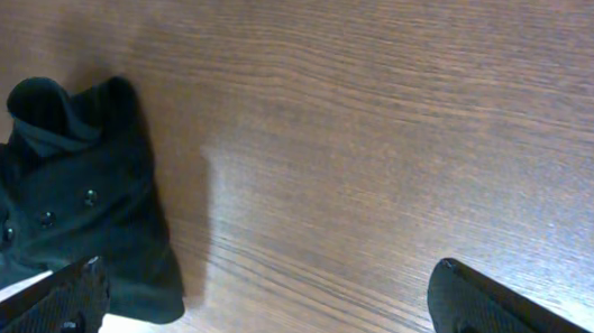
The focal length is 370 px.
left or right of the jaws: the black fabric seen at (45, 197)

left

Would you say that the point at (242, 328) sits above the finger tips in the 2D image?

no

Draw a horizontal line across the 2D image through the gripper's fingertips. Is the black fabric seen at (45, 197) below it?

no

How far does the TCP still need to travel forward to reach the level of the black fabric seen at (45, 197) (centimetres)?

17.1

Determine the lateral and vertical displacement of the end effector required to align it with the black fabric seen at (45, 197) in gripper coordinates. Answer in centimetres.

17.9 left, 8.9 down

